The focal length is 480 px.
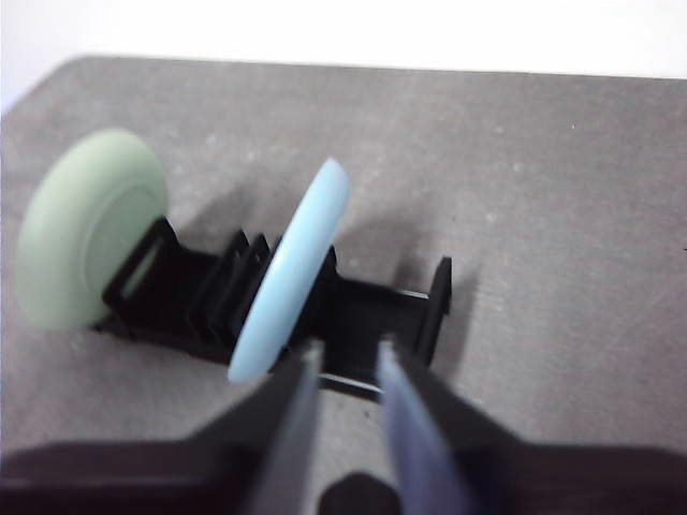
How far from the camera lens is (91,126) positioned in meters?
0.76

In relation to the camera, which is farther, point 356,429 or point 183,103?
point 183,103

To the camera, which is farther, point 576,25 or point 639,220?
point 576,25

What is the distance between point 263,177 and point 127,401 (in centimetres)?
31.1

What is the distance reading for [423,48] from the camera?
2.337ft

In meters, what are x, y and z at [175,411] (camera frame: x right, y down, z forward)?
(-0.164, 0.145, 0.452)

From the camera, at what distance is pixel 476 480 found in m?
0.06

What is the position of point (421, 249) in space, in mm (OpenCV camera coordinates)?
(75, -7, 524)

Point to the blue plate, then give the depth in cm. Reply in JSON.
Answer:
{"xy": [290, 280], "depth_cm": 31.3}

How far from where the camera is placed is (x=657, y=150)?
1.824ft

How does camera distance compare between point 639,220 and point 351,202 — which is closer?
point 639,220

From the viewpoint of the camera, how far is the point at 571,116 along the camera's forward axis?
0.61 meters

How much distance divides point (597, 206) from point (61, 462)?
55.8 cm

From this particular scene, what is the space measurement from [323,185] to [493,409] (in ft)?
0.79

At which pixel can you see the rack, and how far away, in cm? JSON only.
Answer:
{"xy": [398, 311], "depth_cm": 47.3}

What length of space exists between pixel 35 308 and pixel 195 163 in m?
0.32

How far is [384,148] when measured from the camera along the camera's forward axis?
0.63 m

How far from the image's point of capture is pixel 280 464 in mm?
82

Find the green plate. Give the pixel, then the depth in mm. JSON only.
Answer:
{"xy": [86, 240], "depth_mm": 406}

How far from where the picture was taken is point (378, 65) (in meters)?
0.75
